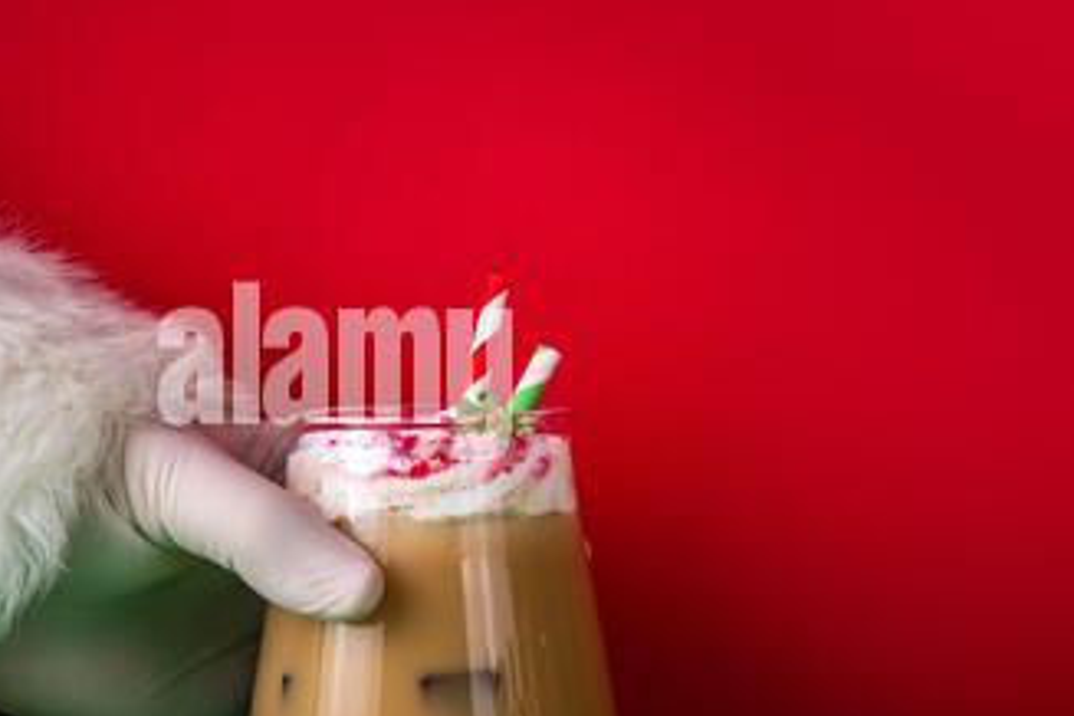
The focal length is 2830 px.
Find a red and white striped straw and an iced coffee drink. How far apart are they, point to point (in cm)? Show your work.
Red and white striped straw: pixel (487, 339), depth ~ 71.3 cm
Iced coffee drink: pixel (441, 612), depth ~ 68.7 cm
Offset across the image ~ 6.8 cm
Depth offset = 71.3 - 68.7 = 2.6 cm
Total distance = sqrt(offset across the image**2 + depth offset**2) = sqrt(6.8**2 + 2.6**2) = 7.3 cm
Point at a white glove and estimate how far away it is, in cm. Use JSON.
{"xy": [175, 596], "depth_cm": 73.7}
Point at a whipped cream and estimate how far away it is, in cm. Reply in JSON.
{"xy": [431, 474], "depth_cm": 68.9}
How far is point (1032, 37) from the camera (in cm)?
78.6
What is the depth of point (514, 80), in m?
0.82
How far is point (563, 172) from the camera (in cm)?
81.4
